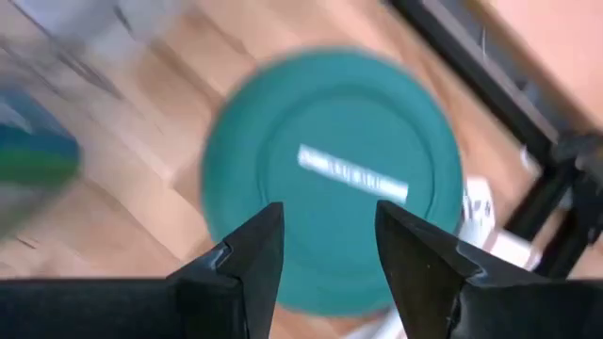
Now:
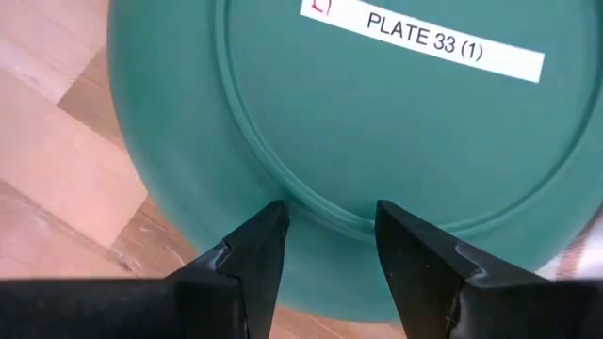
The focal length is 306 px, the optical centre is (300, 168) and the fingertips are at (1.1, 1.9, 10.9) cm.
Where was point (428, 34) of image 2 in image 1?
[354, 173]
